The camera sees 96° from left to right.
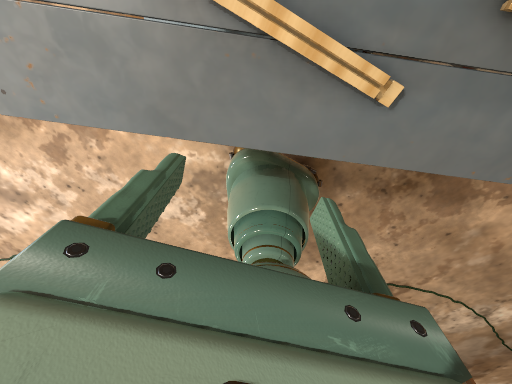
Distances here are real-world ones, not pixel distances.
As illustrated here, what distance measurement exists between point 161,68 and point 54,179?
160.0cm

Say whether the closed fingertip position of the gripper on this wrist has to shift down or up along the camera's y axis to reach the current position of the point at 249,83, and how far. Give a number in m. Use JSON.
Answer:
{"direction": "up", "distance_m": 0.135}

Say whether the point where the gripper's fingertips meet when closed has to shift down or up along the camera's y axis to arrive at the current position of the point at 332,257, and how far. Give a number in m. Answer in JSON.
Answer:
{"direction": "down", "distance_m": 0.035}

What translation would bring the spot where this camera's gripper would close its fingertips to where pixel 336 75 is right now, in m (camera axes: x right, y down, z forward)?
(0.095, -0.132, 0.113)

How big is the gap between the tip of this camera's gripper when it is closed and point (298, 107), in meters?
0.196

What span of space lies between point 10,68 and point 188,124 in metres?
0.228

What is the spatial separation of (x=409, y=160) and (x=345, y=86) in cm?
15.1

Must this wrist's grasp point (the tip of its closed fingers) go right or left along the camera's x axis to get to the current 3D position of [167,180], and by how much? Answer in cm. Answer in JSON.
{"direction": "left", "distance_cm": 4.1}

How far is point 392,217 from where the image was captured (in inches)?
57.95

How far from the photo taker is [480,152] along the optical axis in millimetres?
328

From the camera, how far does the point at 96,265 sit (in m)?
0.052

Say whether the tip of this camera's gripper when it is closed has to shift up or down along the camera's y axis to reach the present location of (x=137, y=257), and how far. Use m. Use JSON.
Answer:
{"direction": "down", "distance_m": 0.018}

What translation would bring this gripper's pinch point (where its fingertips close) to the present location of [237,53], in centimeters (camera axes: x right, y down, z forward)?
(-1.9, -16.3, 12.1)

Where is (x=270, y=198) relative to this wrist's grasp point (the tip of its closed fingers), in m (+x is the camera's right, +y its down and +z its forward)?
(0.055, 0.025, 0.681)

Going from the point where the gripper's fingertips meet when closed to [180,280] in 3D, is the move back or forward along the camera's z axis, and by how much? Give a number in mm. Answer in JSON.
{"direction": "back", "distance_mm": 97}

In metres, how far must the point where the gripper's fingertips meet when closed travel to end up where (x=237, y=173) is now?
0.903

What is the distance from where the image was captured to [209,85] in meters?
0.295

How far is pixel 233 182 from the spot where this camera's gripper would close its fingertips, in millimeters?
929

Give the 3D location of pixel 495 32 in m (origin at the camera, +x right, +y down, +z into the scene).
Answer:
(0.262, -0.174, 0.253)

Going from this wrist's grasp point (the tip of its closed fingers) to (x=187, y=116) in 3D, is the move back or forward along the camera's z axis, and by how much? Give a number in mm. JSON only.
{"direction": "forward", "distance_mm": 165}
